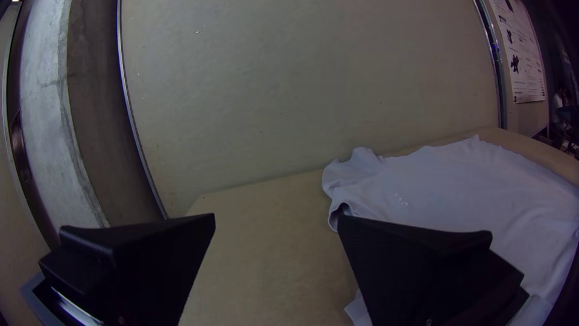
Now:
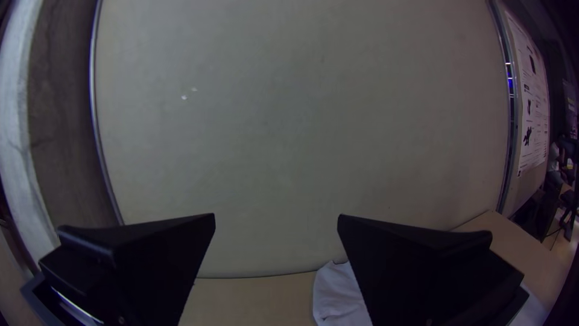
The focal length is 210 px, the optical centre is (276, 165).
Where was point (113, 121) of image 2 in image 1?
[135, 61]
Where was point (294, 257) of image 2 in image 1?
[300, 156]
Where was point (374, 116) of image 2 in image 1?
[349, 26]
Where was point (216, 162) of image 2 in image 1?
[224, 71]
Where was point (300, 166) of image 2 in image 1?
[292, 66]
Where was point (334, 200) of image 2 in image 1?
[328, 94]
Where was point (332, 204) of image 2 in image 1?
[326, 98]
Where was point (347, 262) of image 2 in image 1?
[353, 162]
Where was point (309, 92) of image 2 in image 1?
[291, 13]
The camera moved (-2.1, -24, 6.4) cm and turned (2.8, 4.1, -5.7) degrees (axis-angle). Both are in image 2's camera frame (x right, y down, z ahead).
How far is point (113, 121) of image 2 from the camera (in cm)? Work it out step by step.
Same point in image 1: (135, 61)
Lens distortion: too large to triangulate
Estimated depth ~ 41.7 cm
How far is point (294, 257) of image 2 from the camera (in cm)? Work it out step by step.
Same point in image 1: (300, 156)
Lens distortion: too large to triangulate
Estimated depth ~ 52.2 cm
